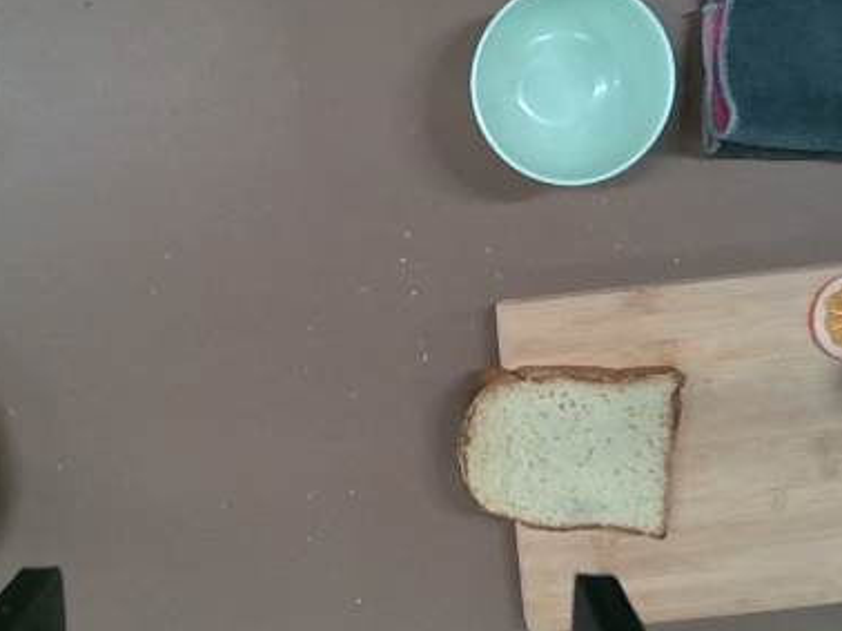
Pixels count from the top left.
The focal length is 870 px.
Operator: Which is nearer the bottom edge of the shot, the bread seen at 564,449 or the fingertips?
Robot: The fingertips are nearer the bottom of the shot than the bread seen at 564,449.
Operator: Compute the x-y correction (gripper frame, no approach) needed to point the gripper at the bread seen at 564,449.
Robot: You'd move 133 millimetres to the right and 97 millimetres down.
